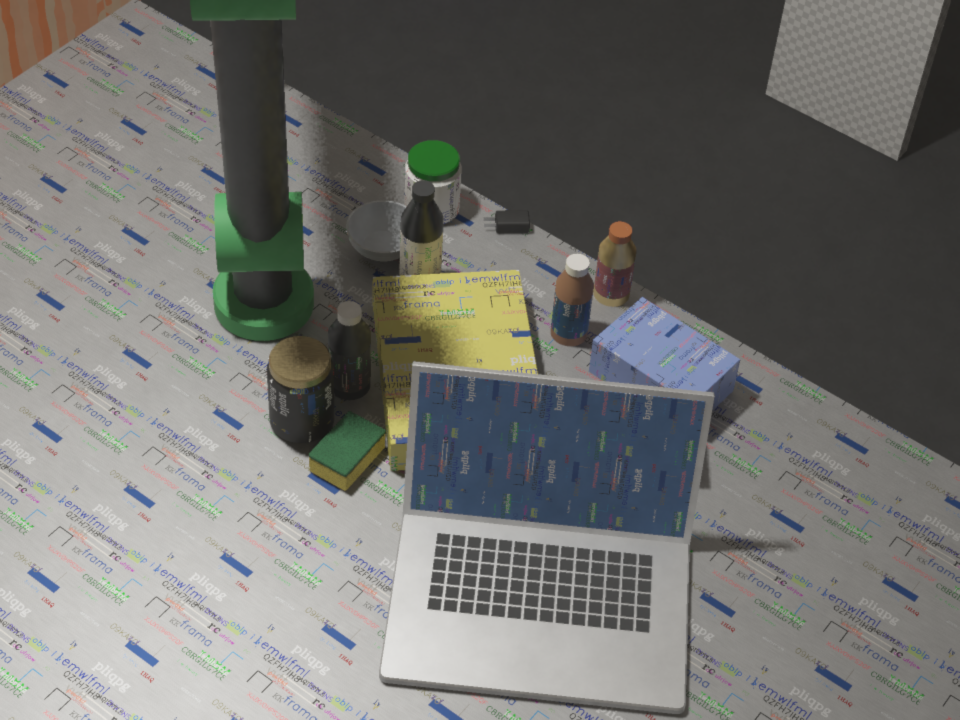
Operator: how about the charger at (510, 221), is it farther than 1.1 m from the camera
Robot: yes
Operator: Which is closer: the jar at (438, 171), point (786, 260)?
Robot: jar at (438, 171)
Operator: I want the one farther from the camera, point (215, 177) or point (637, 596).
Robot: point (215, 177)
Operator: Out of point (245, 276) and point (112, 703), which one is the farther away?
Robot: point (245, 276)
